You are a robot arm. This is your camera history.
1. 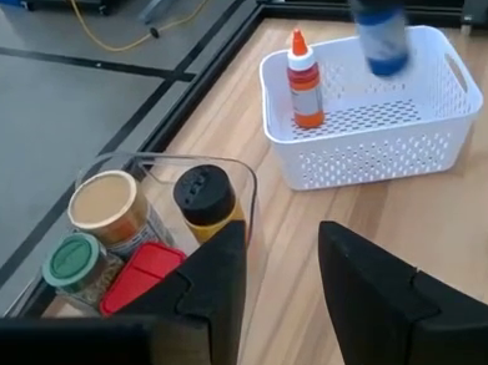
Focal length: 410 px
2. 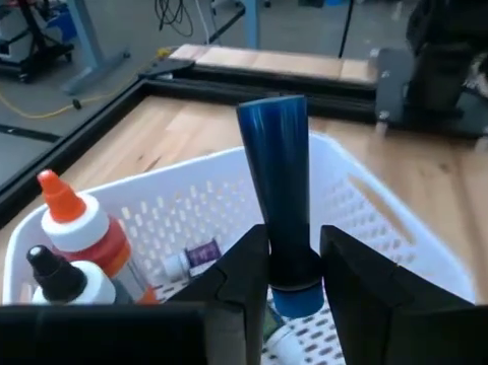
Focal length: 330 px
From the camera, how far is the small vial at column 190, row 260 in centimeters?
23.6
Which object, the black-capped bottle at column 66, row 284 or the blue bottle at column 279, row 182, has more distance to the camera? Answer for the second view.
black-capped bottle
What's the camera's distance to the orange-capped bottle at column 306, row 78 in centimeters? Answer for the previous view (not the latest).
42.6
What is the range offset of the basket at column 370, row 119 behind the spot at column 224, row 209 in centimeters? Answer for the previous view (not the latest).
16.4
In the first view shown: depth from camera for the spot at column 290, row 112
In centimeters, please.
49.1
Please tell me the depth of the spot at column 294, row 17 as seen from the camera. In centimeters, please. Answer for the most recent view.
314.0
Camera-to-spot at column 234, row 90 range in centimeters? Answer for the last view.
42.8
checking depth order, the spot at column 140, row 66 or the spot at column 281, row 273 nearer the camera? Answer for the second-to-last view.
spot at column 281, row 273
